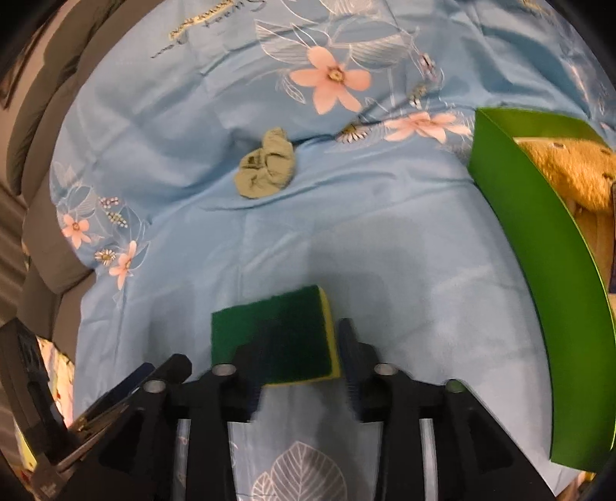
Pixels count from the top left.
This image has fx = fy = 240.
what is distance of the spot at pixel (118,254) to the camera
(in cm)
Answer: The depth is 42.9 centimetres.
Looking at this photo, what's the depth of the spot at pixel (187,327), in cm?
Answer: About 22.9 centimetres from the camera.
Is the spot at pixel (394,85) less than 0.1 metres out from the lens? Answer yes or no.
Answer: No
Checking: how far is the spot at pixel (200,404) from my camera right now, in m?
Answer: Somewhere near 0.061 metres.
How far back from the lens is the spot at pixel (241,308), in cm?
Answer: It's 17.1 centimetres away.
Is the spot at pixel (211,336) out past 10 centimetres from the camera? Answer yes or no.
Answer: Yes
